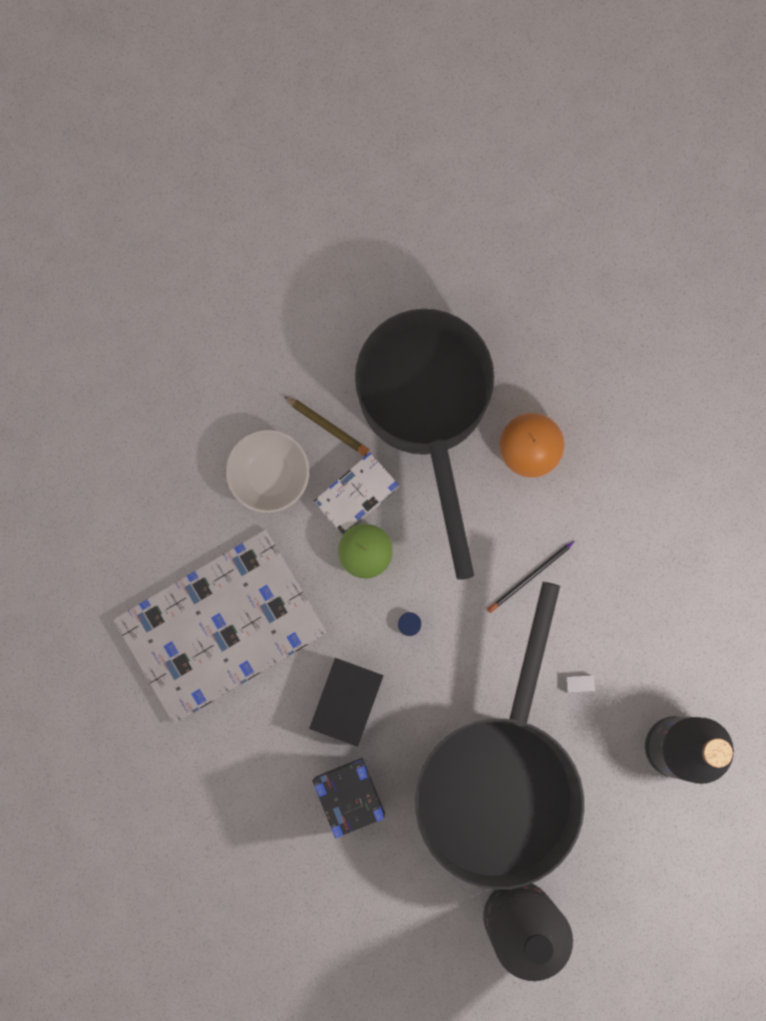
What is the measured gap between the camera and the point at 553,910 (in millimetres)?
2024

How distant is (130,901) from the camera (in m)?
2.26

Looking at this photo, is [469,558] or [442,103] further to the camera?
[442,103]

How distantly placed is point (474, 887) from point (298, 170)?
3.064 ft

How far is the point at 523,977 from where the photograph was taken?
2.02m

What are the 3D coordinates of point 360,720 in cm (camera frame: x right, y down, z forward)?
(-2.7, 25.6, 223.5)

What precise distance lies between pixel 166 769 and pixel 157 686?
10.4 centimetres

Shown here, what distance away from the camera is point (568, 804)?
7.446 ft

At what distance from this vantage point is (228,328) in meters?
2.34

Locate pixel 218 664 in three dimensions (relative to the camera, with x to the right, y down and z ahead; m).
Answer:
(-0.204, 0.191, 2.278)

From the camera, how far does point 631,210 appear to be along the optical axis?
2.35 meters

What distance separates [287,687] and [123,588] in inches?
9.50

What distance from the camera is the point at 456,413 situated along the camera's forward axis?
91.40 inches

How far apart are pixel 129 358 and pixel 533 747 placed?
2.321 feet

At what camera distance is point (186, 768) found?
7.480 feet

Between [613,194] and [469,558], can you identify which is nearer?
[469,558]
